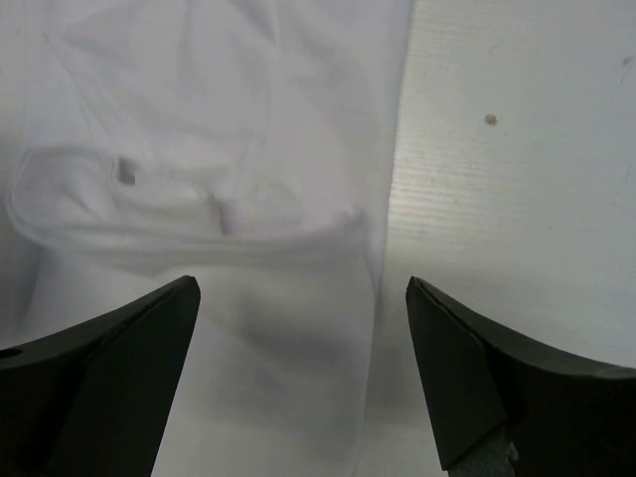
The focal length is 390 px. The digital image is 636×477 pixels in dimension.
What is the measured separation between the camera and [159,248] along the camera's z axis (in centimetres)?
23.1

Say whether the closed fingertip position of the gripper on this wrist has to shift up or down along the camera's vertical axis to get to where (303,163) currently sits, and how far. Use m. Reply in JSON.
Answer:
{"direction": "up", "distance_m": 0.062}

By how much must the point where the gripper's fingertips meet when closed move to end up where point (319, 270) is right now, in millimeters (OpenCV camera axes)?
(7, -2, 72)

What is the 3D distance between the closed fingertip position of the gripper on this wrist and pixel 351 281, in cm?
7.5

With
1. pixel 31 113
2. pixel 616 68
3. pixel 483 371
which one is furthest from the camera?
pixel 31 113

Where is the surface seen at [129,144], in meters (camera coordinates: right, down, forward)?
(-0.113, -0.060, 0.231)

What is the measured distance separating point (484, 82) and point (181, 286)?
0.186 meters

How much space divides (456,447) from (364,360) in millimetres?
124

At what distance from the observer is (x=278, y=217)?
223 mm

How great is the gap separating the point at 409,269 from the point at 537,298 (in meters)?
0.070

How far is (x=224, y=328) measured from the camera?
22.9 centimetres

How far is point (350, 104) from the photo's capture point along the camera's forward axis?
216 mm

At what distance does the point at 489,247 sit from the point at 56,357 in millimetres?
200

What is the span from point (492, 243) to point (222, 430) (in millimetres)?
190

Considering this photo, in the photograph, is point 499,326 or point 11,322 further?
point 11,322

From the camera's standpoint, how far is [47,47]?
23.5 cm

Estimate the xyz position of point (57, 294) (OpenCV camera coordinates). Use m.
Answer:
(-0.163, 0.031, 0.240)

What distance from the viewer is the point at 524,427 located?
6.6 cm

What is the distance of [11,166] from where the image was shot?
24.1 centimetres

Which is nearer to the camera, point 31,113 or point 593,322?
point 593,322

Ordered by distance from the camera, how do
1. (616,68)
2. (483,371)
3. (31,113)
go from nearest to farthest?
(483,371) → (616,68) → (31,113)

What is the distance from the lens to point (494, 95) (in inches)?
8.18

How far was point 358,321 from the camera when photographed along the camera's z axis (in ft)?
0.722

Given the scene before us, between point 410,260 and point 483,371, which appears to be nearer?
point 483,371

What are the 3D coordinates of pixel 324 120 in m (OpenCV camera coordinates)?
(0.003, -0.069, 0.218)

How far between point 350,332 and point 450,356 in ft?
0.398

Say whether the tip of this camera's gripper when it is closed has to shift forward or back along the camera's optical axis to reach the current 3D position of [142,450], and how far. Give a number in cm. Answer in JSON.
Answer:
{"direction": "back", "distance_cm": 4.6}
